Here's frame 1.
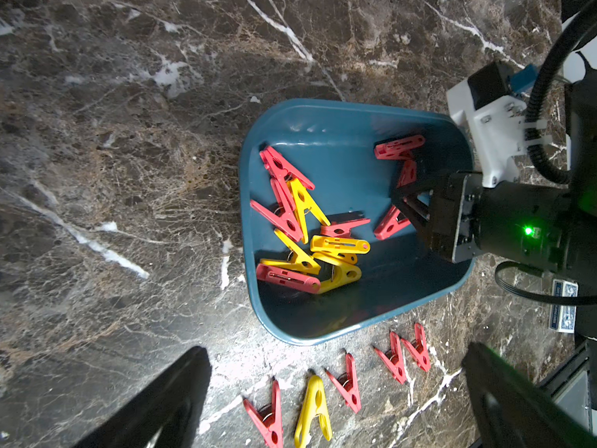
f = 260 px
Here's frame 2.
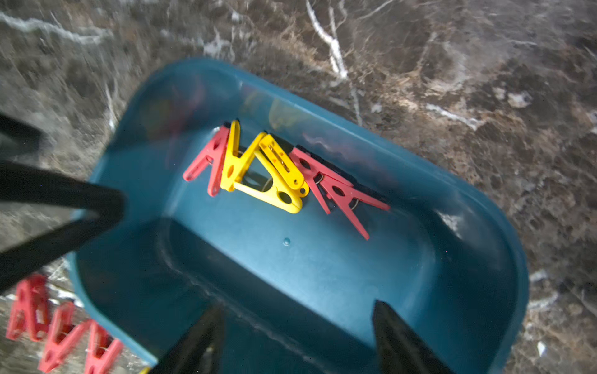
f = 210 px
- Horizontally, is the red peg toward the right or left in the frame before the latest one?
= right
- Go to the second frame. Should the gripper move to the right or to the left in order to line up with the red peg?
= left
